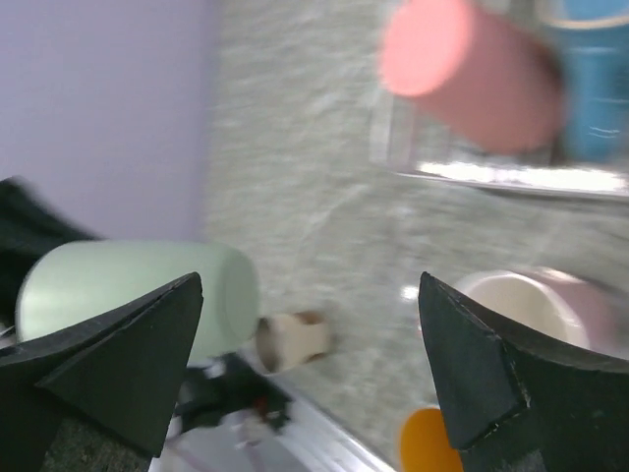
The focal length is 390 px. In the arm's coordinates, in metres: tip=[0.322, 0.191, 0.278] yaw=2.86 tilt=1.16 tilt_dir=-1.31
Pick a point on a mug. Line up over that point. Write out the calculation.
Mug: at (562, 307)
Spot straight below the gripper: (559, 262)
Error right in the picture ~ 0.038 m
Error up in the picture ~ -0.021 m
Picture right, in the arm's axes = (cos(yaw), sin(yaw)) = (cos(2.86), sin(2.86)) = (-0.961, 0.278)
Picture up, in the arm's axes = (-sin(yaw), cos(yaw)) = (-0.278, -0.961)
Move = error right * picture right + error up * picture up = 0.038 * (-0.961, 0.278) + (-0.021) * (-0.278, -0.961) = (-0.031, 0.031) m
New position = tip + move = (0.322, 0.191) + (-0.031, 0.031) = (0.291, 0.222) m
Length of the move = sqrt((-0.031)**2 + 0.031**2) = 0.044 m
Lined up before moving (within 0.02 m)? 0.044 >= 0.02, so no
